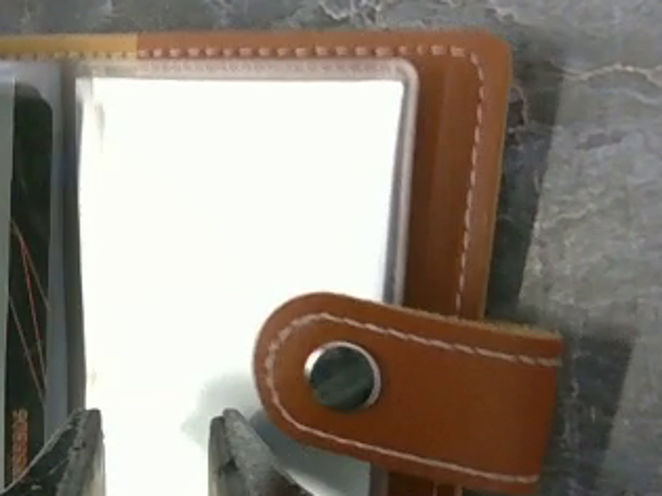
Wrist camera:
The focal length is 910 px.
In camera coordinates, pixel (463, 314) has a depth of 138 mm.
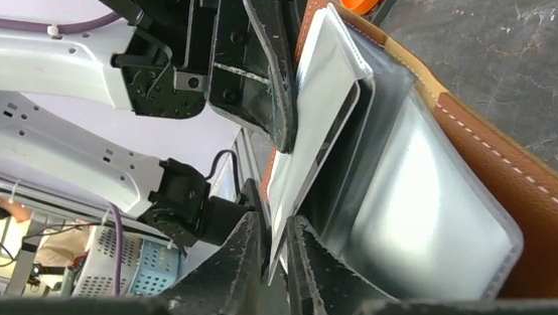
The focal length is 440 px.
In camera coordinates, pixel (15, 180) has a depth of 816 mm.
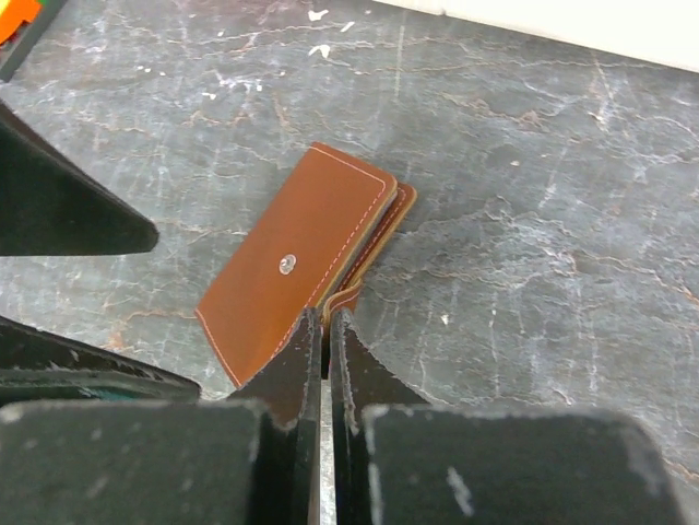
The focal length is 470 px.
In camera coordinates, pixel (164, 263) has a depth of 260 mm.
